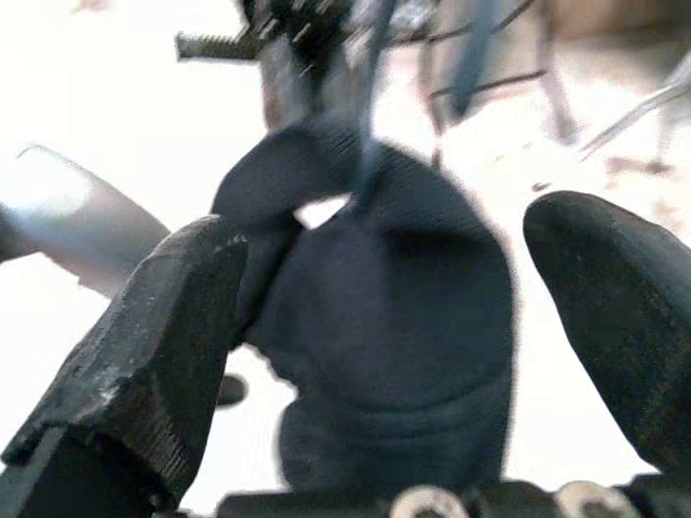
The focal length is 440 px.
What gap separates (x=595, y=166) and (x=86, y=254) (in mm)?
1187

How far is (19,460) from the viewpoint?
0.062m

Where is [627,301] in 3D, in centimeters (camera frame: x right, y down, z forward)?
(4.7, 0.8, 7.1)

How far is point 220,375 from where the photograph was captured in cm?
8.6

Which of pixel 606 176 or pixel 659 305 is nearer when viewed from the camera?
pixel 659 305

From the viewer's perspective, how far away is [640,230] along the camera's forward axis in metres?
0.074

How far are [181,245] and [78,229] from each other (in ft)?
0.902

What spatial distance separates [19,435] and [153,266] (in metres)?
0.031

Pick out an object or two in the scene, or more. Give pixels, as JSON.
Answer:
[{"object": "cloth", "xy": [400, 325]}]

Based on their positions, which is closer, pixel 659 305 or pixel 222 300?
pixel 659 305

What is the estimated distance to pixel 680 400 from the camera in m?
0.063

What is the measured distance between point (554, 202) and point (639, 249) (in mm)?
26

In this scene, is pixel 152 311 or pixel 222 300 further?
pixel 222 300

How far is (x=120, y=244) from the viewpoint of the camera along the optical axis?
31.8 centimetres

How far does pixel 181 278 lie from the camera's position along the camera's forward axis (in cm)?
6.6

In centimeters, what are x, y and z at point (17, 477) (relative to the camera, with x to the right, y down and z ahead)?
(-4.4, 3.0, 5.9)

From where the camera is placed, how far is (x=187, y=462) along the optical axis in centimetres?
6.7

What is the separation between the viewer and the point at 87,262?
312mm
